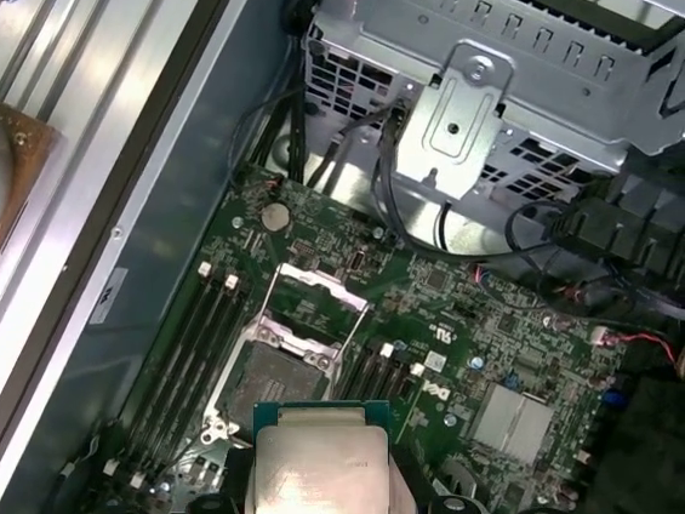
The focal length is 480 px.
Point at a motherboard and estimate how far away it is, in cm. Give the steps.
Pixel: (303, 303)
Edge pixels: (167, 313), (576, 498)
Size in the image = √((576 - 167)² + (498 - 313)²) = 449 px
Actual size ≈ 30.9 cm
Distance from the camera = focal length × actual size / size in the image = 480 × 30.9 / 449 = 33.0 cm
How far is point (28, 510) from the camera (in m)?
0.261
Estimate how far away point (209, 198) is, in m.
0.321
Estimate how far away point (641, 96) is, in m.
0.255
